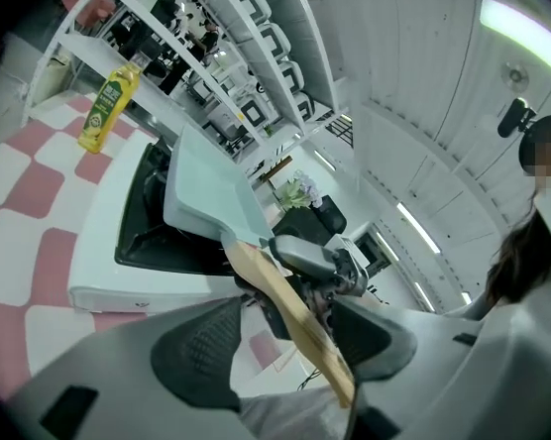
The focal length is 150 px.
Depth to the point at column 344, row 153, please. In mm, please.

4149 millimetres.

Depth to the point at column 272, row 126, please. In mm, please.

1768 millimetres.

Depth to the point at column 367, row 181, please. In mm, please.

3541 millimetres.

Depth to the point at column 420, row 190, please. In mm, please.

2018 millimetres.

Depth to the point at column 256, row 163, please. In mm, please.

1916 millimetres.

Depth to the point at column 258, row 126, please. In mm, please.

1346 millimetres.

